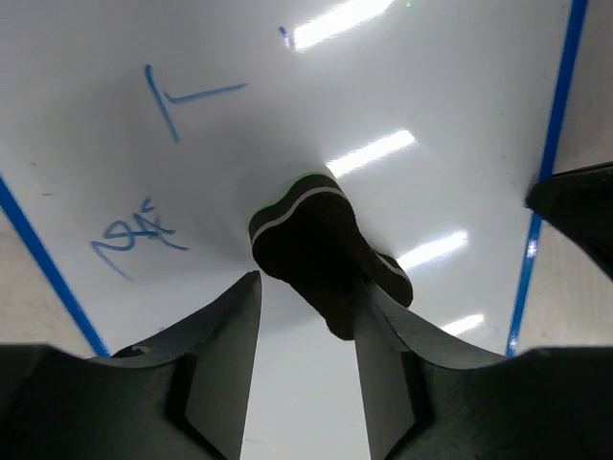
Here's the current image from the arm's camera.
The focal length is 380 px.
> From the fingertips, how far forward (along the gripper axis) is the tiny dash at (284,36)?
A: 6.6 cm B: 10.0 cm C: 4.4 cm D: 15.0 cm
C
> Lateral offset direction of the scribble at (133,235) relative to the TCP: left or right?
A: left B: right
A
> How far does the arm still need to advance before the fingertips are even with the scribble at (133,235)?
1.2 cm
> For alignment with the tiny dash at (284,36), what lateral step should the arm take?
Left by 0.6 cm
